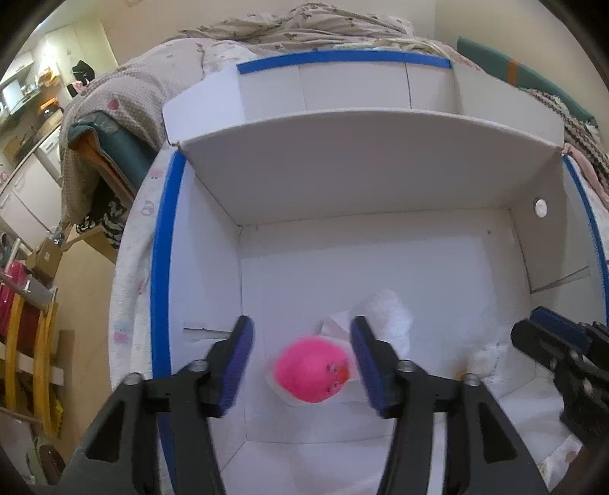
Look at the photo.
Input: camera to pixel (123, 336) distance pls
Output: 20.3 centimeters
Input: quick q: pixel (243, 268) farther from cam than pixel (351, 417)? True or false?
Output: True
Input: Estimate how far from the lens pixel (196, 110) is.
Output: 14.9 centimeters
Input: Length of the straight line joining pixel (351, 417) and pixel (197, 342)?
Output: 14.3 centimeters
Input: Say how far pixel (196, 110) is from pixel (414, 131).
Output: 16.5 centimeters
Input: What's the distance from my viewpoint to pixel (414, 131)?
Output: 12.3 centimeters
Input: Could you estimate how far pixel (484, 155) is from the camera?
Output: 13.2 centimeters
